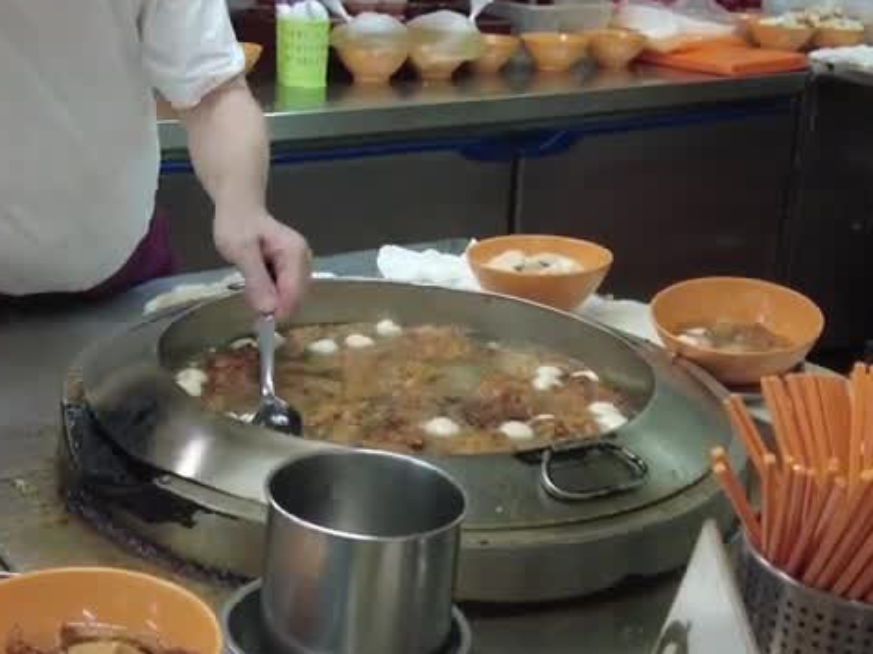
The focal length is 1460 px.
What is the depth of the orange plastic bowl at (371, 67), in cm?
381.4
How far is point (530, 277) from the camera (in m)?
1.904
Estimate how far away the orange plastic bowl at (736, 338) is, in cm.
182.3
